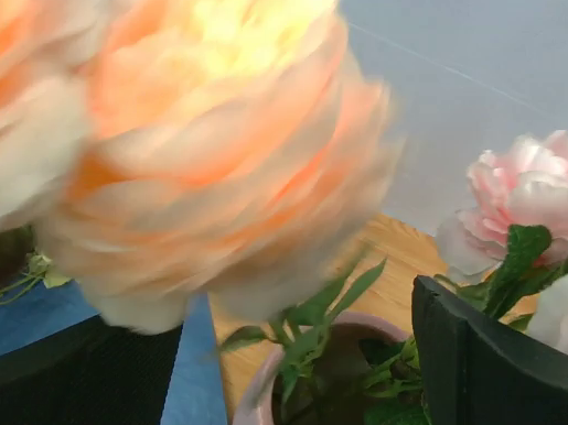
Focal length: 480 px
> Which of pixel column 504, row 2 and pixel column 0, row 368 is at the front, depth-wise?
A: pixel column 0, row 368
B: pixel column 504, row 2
A
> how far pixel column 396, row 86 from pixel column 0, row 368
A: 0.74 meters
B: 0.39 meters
B
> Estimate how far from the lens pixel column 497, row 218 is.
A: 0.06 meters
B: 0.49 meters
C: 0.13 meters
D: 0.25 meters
C
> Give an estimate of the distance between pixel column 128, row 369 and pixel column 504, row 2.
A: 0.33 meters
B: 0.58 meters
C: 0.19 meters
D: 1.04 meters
A
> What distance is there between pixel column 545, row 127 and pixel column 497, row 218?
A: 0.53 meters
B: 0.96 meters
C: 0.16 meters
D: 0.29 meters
D
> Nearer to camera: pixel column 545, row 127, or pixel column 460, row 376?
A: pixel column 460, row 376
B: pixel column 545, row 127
A
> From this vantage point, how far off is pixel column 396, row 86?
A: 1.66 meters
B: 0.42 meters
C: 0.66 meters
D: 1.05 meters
B
